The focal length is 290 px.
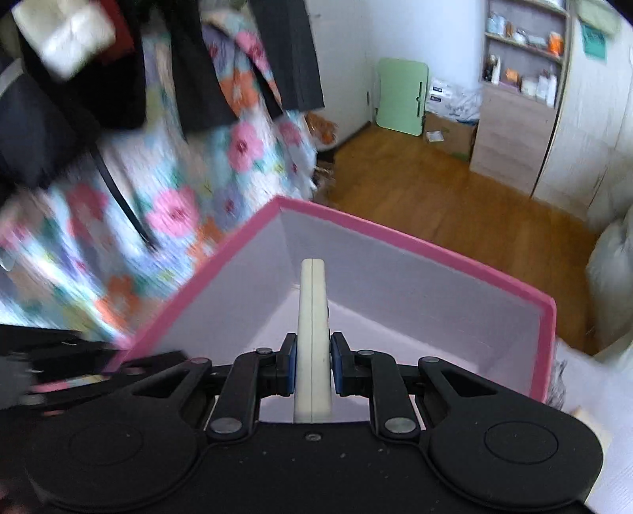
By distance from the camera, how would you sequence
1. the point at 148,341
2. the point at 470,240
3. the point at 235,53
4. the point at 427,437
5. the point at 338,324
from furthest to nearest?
the point at 470,240 → the point at 235,53 → the point at 338,324 → the point at 148,341 → the point at 427,437

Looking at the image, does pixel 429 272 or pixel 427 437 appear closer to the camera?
pixel 427 437

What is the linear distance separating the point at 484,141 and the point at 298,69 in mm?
1402

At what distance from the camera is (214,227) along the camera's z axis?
0.898m

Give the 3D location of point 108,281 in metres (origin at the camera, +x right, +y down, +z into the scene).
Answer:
(-0.572, 0.019, 0.679)

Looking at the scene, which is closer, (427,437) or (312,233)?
(427,437)

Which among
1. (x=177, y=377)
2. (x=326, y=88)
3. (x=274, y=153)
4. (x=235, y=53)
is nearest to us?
(x=177, y=377)

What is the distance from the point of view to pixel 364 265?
8.25 inches

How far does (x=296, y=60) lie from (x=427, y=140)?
5.190ft

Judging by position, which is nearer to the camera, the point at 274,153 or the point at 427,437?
the point at 427,437

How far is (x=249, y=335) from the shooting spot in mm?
244

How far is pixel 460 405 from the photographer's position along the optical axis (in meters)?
0.059

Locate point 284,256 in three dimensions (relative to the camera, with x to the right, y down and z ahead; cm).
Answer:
(-2.4, -1.6, 24.6)

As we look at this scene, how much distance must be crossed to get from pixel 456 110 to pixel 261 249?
6.439 feet

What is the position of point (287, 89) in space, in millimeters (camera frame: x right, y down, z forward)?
(-72, -534, 723)

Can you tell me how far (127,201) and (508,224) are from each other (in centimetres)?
171.0

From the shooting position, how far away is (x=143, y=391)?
0.226ft

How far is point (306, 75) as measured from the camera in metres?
0.664

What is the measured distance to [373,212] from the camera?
1483 millimetres

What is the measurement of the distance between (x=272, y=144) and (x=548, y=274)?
4.589 ft

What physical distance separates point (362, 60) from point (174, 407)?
2.313 metres

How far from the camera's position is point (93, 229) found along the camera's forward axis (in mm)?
603

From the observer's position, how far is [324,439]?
0.175 feet
